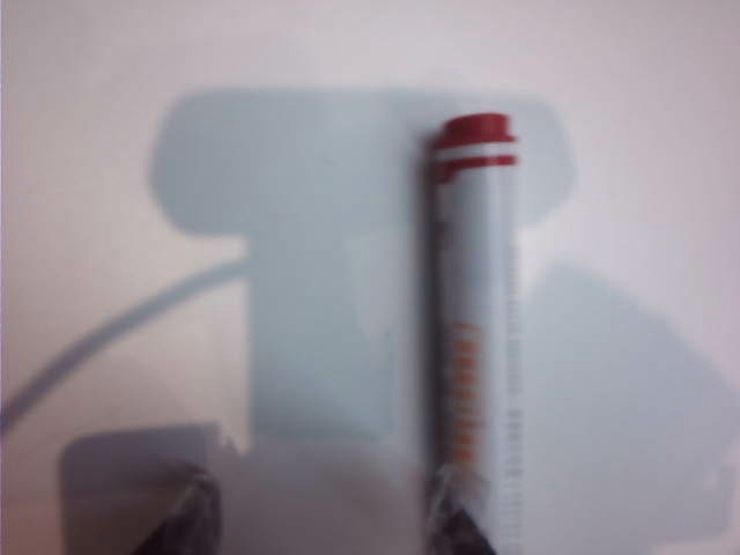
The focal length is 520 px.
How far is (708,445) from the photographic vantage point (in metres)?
0.14

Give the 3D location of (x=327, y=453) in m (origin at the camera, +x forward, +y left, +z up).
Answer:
(0.120, 0.011, -0.041)

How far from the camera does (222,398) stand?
0.11 metres

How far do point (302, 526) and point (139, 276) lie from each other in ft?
0.22

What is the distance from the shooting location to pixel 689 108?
12.6 centimetres

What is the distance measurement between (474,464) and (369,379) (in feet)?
0.09

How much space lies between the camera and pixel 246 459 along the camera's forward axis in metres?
0.12

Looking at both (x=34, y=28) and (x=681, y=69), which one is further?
(x=681, y=69)

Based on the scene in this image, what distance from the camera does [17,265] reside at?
102mm

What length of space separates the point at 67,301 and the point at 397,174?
7.2 centimetres

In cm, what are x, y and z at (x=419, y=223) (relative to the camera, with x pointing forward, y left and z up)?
(11.7, -0.9, 1.2)

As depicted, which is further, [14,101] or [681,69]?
[681,69]

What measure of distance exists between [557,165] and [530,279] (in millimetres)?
27

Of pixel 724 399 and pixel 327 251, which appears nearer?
pixel 327 251

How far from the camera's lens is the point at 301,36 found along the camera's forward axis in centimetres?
10.7

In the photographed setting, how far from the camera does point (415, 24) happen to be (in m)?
0.11

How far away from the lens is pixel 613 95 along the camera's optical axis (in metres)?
0.12

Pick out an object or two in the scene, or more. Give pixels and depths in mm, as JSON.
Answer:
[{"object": "red marker", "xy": [474, 324], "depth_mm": 107}]
